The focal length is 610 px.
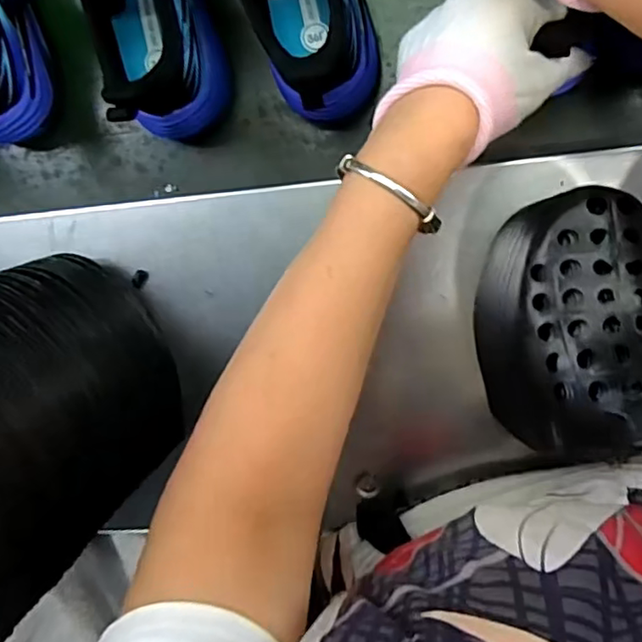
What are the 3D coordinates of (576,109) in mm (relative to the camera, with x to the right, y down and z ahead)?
(174, -145, 391)

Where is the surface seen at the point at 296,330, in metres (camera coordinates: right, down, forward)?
(-0.010, 0.002, 0.280)

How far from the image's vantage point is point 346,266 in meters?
0.282

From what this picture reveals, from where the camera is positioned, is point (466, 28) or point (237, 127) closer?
point (466, 28)

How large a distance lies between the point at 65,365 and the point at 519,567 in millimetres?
251

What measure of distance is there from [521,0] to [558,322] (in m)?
0.164

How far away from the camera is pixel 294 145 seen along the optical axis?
1.437 feet

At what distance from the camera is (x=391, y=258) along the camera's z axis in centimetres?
29.0

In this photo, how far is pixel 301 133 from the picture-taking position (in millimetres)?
435

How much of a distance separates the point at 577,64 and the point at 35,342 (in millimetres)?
339

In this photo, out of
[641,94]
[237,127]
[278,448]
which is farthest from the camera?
[237,127]

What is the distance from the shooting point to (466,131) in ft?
0.933

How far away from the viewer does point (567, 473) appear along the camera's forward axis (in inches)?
14.73

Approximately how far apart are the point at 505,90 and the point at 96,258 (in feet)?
0.994

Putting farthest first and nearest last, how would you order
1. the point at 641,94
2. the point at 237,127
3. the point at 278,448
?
the point at 237,127 > the point at 641,94 > the point at 278,448

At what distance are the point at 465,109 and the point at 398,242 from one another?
72 millimetres

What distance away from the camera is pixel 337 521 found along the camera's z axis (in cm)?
44.6

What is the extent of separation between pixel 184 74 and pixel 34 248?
0.170 metres

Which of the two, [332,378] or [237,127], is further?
[237,127]

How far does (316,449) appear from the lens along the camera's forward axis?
294mm

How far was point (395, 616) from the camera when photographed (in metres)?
0.226

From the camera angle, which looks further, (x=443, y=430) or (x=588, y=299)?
(x=443, y=430)

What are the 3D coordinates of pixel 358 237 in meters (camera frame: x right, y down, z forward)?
(0.018, -0.041, 0.283)
